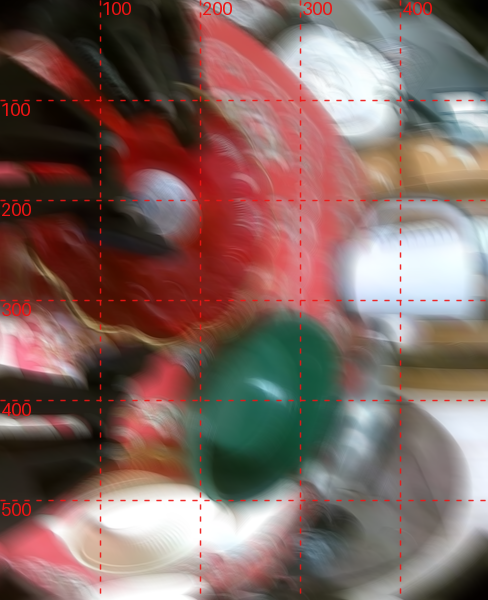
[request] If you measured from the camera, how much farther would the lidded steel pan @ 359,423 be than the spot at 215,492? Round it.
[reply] 8 inches
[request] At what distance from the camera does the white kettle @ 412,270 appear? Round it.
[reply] 10 inches
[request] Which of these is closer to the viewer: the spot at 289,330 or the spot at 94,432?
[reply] The spot at 94,432
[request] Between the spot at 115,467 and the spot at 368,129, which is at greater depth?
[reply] The spot at 368,129
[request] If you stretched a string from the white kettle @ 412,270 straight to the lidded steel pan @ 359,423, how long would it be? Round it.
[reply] 11 inches
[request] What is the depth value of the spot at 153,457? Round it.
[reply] 6 inches
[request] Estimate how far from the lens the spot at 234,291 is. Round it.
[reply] 6 inches
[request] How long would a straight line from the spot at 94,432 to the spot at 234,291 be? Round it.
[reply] 4 inches
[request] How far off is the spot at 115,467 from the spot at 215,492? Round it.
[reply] 3 inches
